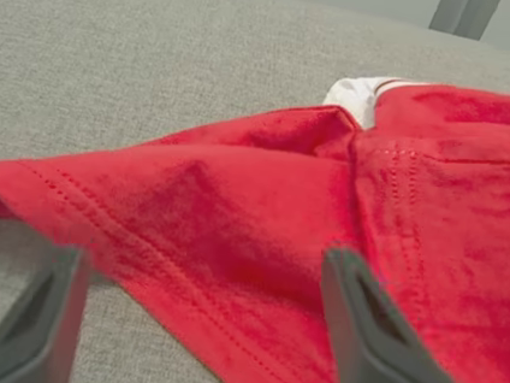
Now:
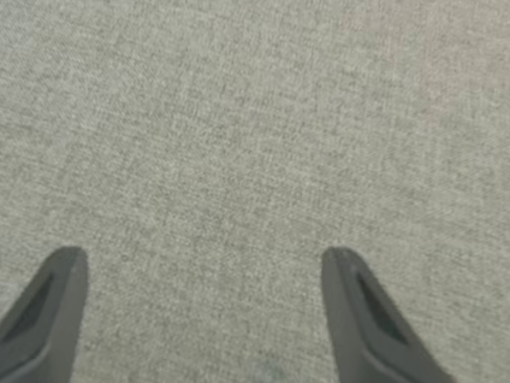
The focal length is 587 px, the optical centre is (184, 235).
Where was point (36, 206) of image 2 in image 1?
out of view
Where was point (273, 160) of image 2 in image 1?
[152, 382]
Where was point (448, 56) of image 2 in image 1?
hidden
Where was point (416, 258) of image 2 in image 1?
out of view
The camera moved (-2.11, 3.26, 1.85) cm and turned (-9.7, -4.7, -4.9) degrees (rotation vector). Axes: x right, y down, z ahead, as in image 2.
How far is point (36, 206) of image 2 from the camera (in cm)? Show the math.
Same point in image 1: out of view, so can't triangulate
Estimated depth ≈ 14.2 cm
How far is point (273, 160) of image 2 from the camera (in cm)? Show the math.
Same point in image 1: (152, 382)
Lens distortion: small
Corrected for the turn = (152, 382) rotated by (9.7, 4.7, 4.9) degrees = (193, 279)
Shift in y = 279 − 160 = 119 px
Pixels from centre = 279 − 235 = 44 px
Depth = (focal length × move down − pixels from centre × move ahead) / shift = (587 × 3.26 − 44 × 1.85) / 119 = (1913.62 − 81.4) / 119 = 1832.22 / 119 = 15.4 cm
